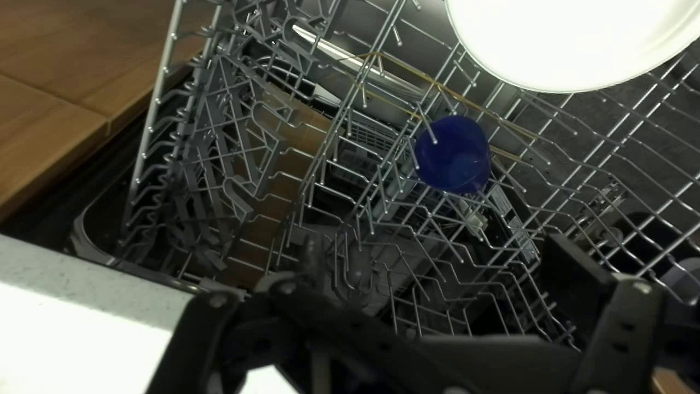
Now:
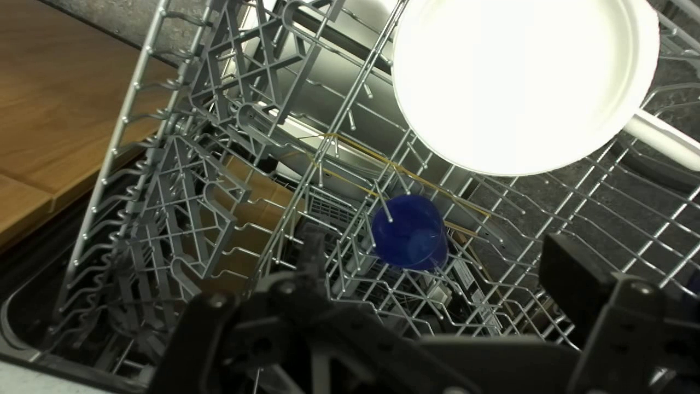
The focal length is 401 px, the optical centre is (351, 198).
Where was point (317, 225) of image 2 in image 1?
[354, 152]
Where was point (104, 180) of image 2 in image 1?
[157, 100]
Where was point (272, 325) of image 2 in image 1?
on the gripper
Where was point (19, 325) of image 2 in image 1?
[95, 235]
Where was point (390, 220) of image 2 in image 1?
[435, 142]
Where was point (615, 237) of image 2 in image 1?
[671, 161]
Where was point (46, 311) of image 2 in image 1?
[115, 224]
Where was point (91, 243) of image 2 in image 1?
[148, 163]
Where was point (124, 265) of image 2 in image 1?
[179, 185]
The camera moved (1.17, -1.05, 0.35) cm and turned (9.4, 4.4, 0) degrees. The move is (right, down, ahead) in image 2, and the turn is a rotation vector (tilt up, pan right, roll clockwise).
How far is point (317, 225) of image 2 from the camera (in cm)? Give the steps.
In image 1: (354, 152)
Lens distortion: small
Without the rotation = (354, 152) rotated by (-9.4, -4.4, 0) degrees = (323, 218)
Shift in y = 218 − 225 = -7 px, too small to triangulate
Estimated depth ≈ 49.5 cm
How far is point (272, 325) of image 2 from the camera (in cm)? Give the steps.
In image 1: it moves with the camera, so can't triangulate
Estimated depth ≈ 11.2 cm
